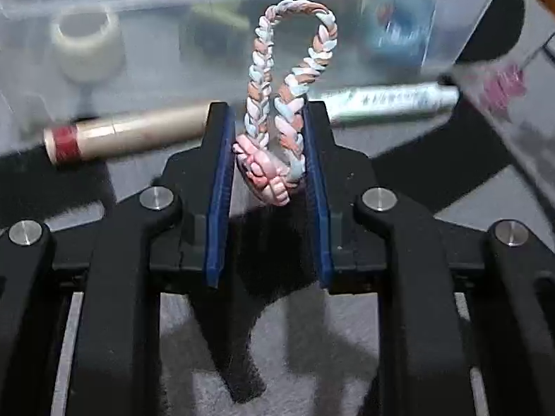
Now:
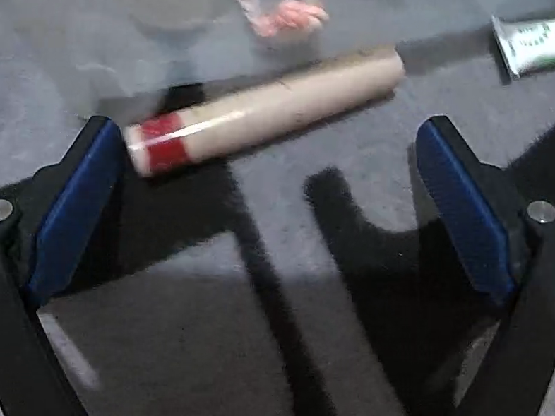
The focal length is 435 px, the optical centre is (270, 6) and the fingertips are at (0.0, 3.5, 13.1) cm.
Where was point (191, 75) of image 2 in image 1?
[91, 111]
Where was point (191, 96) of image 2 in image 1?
[88, 120]
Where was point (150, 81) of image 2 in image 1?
[66, 112]
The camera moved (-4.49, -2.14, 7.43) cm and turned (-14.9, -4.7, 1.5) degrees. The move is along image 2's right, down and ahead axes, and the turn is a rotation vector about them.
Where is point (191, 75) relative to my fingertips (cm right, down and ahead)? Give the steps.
Match in image 1: (91, 111)
Lens distortion: too large to triangulate
Depth ≈ 12.7 cm
Right of the camera = (x − centre x) × depth / focal length = (191 − 270) × 12.7 / 435 = -2.3 cm
Down from the camera = (y − centre y) × depth / focal length = (75 − 6) × 12.7 / 435 = 2.0 cm
Offset = (right, down, depth) − fingertips = (-2.3, 2.0, 12.7) − (0.0, 3.5, 13.1) = (-2.3, -1.5, -0.4) cm
Is that point where the fingertips would close? maybe
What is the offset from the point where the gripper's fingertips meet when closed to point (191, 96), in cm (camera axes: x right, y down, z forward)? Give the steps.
Match in image 1: (88, 120)
Lens distortion: too large to triangulate
Depth ≈ 12.9 cm
Right of the camera = (x − centre x) × depth / focal length = (191 − 270) × 12.9 / 435 = -2.3 cm
Down from the camera = (y − centre y) × depth / focal length = (96 − 6) × 12.9 / 435 = 2.7 cm
Offset = (right, down, depth) − fingertips = (-2.3, 2.7, 12.9) − (0.0, 3.5, 13.1) = (-2.3, -0.8, -0.2) cm
Is that point where the fingertips would close? maybe
